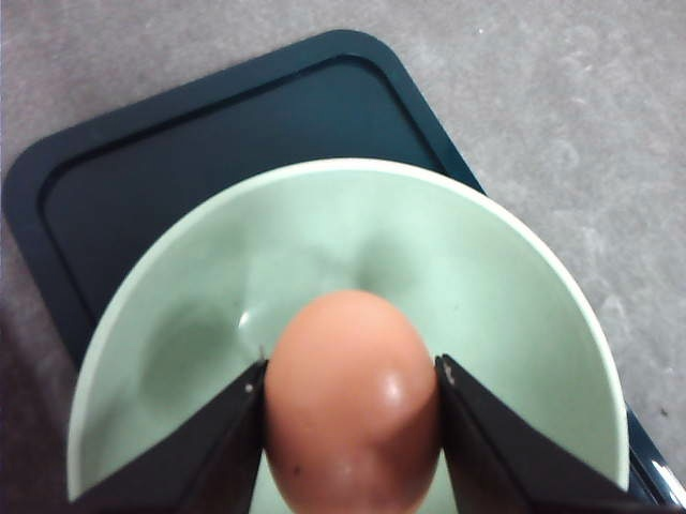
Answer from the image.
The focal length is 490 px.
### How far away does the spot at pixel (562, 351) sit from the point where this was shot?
0.141 m.

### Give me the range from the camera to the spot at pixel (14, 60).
0.194 m.

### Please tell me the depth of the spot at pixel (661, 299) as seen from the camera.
0.216 m.

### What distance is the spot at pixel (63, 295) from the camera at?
0.167 m.

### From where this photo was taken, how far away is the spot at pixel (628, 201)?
0.227 m.

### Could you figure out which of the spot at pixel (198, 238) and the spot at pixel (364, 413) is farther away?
The spot at pixel (198, 238).

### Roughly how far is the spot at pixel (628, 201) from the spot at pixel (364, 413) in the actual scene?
0.190 m.

